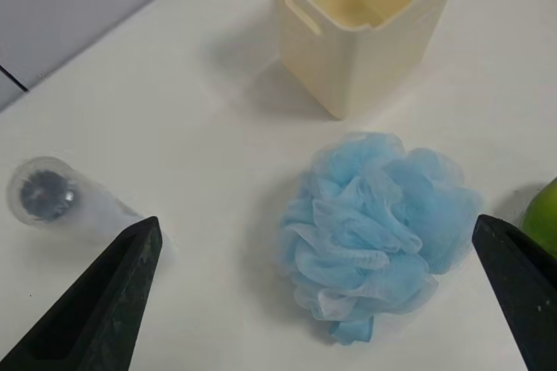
For my lab report, what is the width of the pouf?
(a) 60 cm
(b) 29 cm
(c) 14 cm
=> (c) 14 cm
Which one is closer up, the box or the pouf?
(a) the box
(b) the pouf
=> (b) the pouf
